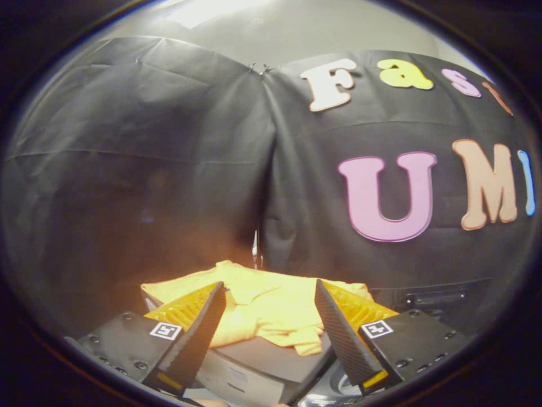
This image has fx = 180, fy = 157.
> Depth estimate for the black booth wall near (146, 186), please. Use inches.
15.3 in.
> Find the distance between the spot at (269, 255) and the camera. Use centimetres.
68.3 cm.
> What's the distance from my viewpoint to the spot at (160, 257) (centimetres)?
40.4 cm.
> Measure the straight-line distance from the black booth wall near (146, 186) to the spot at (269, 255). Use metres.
0.508 m.
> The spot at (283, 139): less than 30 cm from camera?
No.
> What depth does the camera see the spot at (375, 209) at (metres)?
0.501 m.
